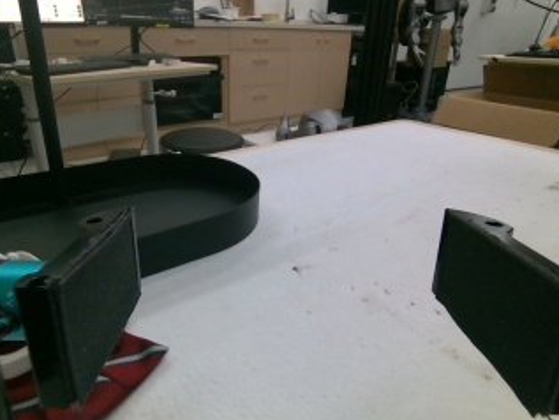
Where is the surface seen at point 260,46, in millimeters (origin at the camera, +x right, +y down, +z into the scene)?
(-165, -1356, 3158)

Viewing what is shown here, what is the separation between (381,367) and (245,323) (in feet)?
0.233

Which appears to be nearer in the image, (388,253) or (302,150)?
(388,253)

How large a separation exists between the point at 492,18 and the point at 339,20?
163.4 centimetres

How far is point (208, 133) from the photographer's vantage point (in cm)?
152.0

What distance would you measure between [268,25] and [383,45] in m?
1.938

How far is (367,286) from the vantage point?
0.814 ft

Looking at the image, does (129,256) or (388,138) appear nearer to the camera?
(129,256)

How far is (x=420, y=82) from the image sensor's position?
11.615 feet

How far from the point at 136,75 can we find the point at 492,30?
4.012 meters

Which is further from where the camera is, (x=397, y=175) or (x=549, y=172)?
(x=549, y=172)

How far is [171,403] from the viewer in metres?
0.157

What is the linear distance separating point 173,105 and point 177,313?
2941 mm

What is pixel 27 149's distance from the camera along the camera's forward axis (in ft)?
7.970

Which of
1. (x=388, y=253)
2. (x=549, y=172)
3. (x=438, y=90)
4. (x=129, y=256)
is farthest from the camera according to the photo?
(x=438, y=90)

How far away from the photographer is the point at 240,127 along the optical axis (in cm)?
330.3

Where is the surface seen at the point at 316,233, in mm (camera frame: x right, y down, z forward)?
(29, 19, 311)

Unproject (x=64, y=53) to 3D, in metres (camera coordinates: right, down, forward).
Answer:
(-1.218, -0.886, 2.052)

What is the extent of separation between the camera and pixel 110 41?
217.8 centimetres

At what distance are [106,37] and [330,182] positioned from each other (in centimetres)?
226.6

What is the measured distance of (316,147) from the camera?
575 millimetres

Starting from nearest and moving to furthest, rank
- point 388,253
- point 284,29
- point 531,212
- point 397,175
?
point 388,253
point 531,212
point 397,175
point 284,29

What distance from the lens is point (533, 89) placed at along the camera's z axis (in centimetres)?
183.8
